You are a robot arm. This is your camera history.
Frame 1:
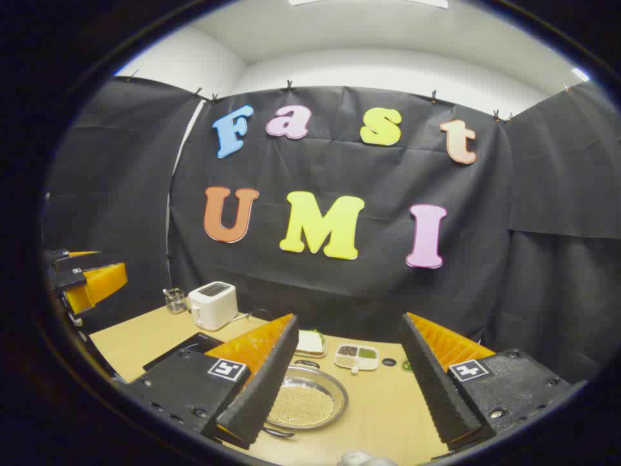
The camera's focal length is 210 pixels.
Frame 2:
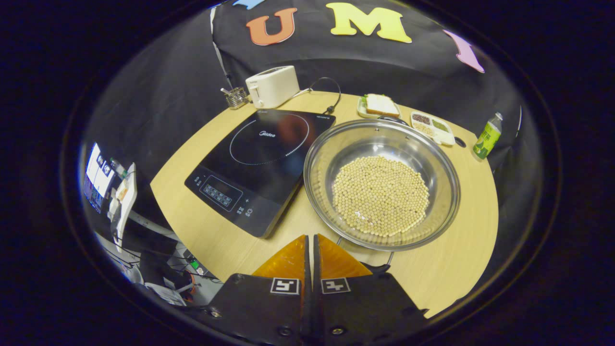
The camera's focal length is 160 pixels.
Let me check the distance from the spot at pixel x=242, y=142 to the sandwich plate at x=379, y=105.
17.4 inches
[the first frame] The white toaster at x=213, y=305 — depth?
27.1 inches
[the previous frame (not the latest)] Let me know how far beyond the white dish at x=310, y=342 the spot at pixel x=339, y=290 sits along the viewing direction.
9.2 inches
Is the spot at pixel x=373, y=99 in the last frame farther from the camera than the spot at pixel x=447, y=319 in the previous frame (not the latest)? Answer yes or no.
no
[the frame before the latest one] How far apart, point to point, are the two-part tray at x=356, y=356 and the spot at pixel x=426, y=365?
27.5 inches
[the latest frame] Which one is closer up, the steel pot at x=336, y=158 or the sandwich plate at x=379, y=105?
the steel pot
